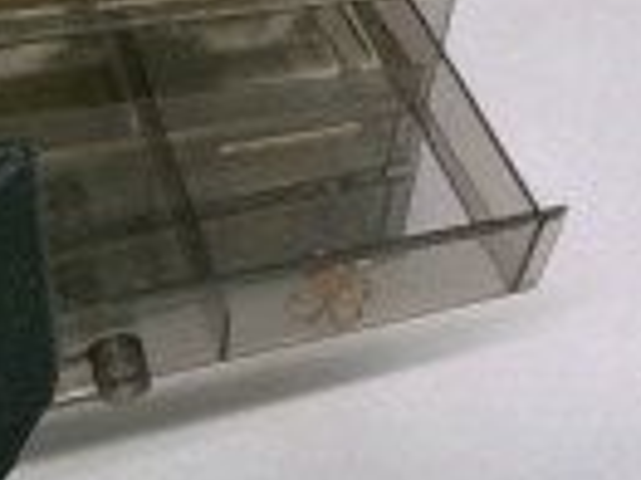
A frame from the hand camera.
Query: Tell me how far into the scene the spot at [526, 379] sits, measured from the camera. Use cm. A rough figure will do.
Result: roughly 32 cm
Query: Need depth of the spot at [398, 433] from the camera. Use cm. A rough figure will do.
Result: roughly 31 cm
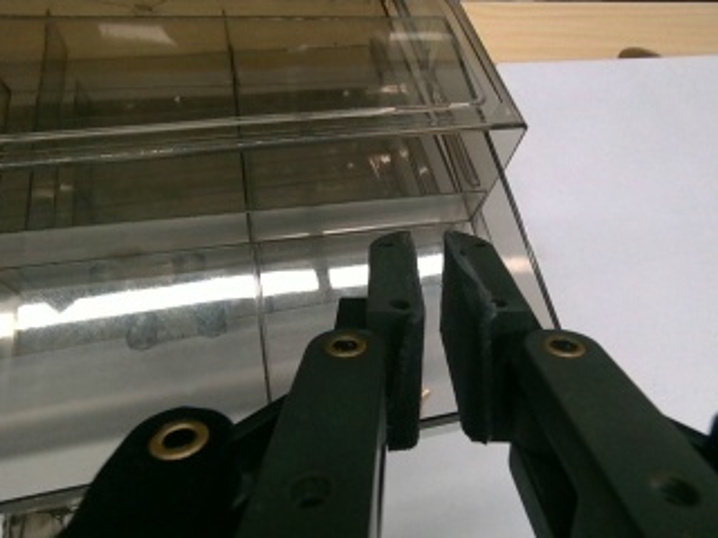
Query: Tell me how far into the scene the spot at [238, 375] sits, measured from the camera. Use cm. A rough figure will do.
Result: roughly 20 cm
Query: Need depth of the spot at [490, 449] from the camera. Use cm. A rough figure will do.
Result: roughly 20 cm
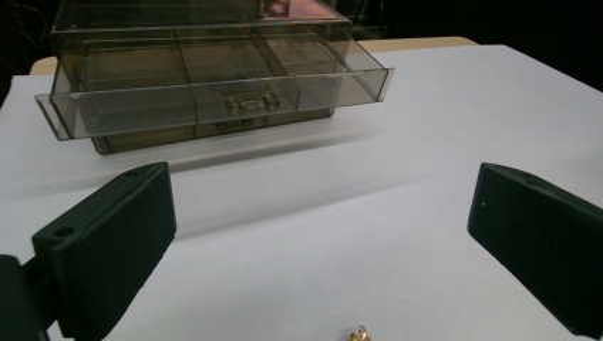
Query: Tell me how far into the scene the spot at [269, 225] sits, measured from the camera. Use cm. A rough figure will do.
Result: roughly 24 cm
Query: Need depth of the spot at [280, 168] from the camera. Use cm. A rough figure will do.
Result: roughly 28 cm
